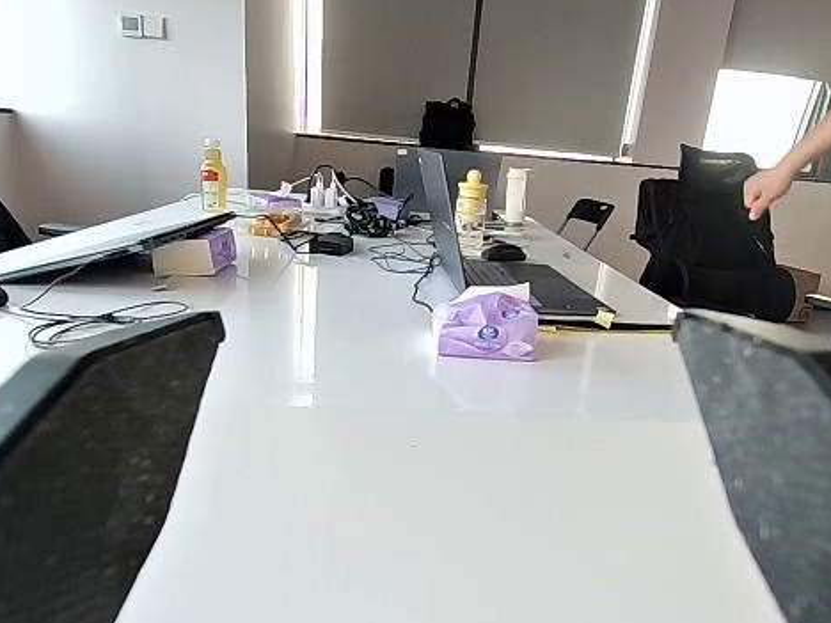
**Which is at less depth: the purple tissue pack located at [487, 323] or the laptop located at [558, 300]?**
purple tissue pack

**For my lab report, what is the width of the purple tissue pack located at [487, 323] in millimeters? Number only.**
81

**What size is the purple tissue pack located at [487, 323] along its longest edge in millimeters? Number only.**
119

